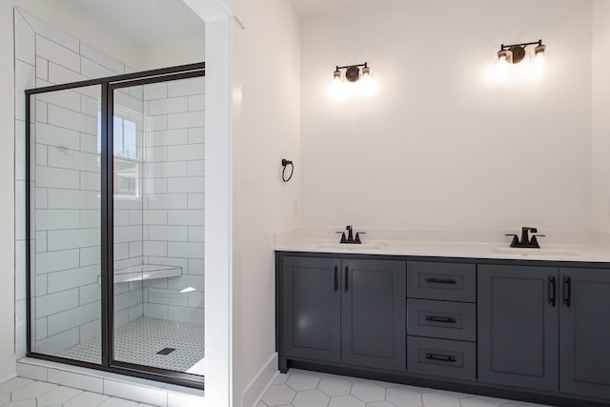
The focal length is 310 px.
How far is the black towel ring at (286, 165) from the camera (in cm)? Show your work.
Edge pixels: (286, 158), (286, 182)
True span ≈ 17.6 cm
Span in the image = 182 − 158 = 24 px
Distance from the camera = focal length × true span / span in the image = 310 × 17.6 / 24 = 227.3 cm
